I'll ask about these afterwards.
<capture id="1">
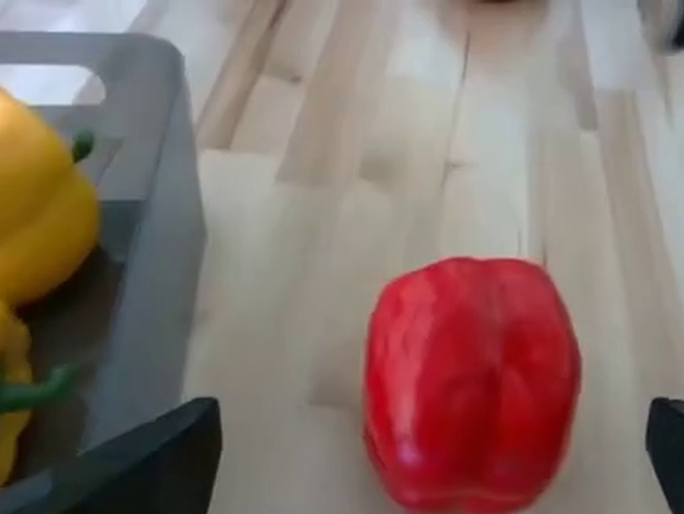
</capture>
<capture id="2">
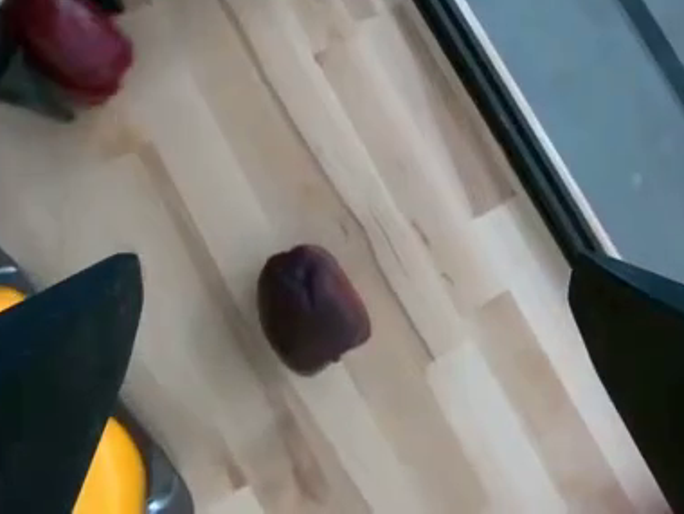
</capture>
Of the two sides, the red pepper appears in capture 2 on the left.
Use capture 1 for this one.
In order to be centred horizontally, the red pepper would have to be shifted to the left.
